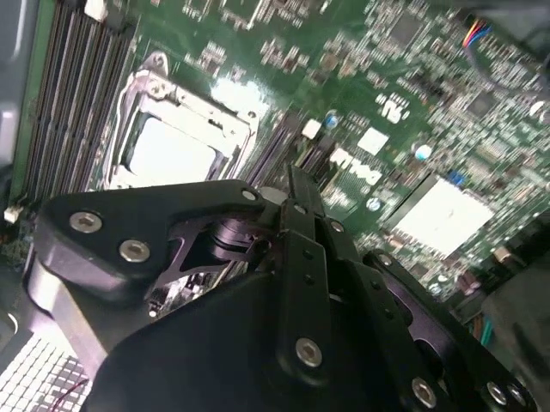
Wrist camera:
i need the depth for the spot at pixel column 192, row 251
Depth: 10.9 cm.

I'm trying to figure out if the spot at pixel column 261, row 229 or the spot at pixel column 120, row 118 is closer to the camera. Which?
Closer: the spot at pixel column 261, row 229

I want to know how far the spot at pixel column 391, row 101 is from the spot at pixel column 261, row 229.
11.2 cm or so.

How far into the scene is the spot at pixel column 54, row 106, counting from the camera?
Maybe 19.4 cm.

What's the range from the camera to the spot at pixel column 214, row 331?
Estimated at 6.8 cm.

Compute the depth of the spot at pixel column 391, row 101 in camera coordinates.
Looks like 18.1 cm.

the depth at the spot at pixel column 145, row 226?
The camera is 8.1 cm from the spot at pixel column 145, row 226.

